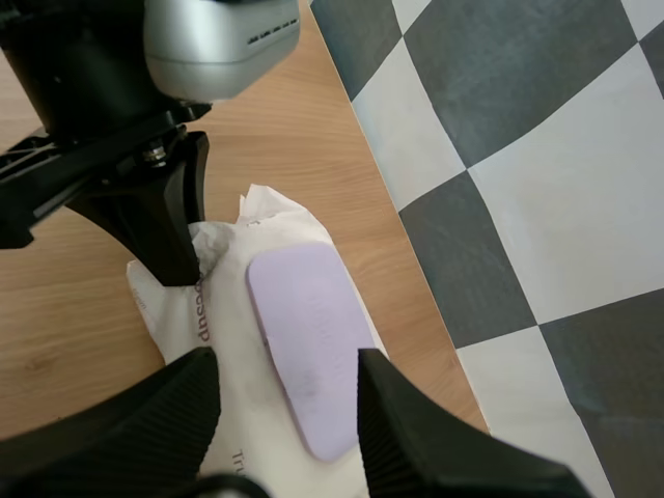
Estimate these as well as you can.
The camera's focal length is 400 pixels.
dist the lid at x=310, y=348 to the surface at x=99, y=291? Answer: 133 mm
What's the camera depth reading for the surface at x=18, y=111? Answer: 250 mm
In this picture, how far from the camera is the surface at x=301, y=303? Answer: 219 mm
How much more distant than the surface at x=479, y=450 is the lid at x=310, y=348? Answer: 143 mm
distance camera the surface at x=525, y=203 Answer: 345 mm
What's the distance from my viewpoint to the surface at x=99, y=291? Answer: 237 mm
Depth-wise, the surface at x=419, y=297 or the surface at x=592, y=68: which comes first? Answer: The surface at x=592, y=68
